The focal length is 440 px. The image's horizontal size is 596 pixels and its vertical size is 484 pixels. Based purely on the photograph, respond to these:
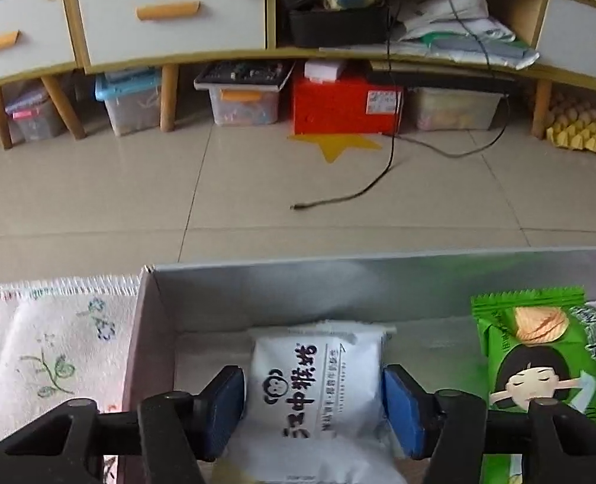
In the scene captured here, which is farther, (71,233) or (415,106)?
(415,106)

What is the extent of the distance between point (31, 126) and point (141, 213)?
45.4 centimetres

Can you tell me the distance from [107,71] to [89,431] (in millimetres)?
948

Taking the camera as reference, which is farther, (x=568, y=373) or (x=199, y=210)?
(x=199, y=210)

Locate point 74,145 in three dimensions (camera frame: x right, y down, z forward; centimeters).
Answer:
(-51.8, -23.0, 91.5)

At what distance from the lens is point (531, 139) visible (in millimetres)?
949

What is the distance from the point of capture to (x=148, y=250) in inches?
27.24

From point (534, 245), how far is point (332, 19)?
544 millimetres

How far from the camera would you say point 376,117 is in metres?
0.89

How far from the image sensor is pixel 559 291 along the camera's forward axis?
0.17m

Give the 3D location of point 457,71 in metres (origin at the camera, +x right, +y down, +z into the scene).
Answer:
(0.320, -0.351, 0.808)

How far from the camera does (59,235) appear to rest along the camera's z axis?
2.355ft

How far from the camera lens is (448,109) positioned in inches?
35.26

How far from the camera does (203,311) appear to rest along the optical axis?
174mm

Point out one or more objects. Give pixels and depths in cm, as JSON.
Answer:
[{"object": "box", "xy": [434, 273], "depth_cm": 17.8}, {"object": "white packet", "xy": [316, 391], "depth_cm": 13.5}]

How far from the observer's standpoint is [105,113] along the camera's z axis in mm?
956

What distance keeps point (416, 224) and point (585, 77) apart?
0.56m
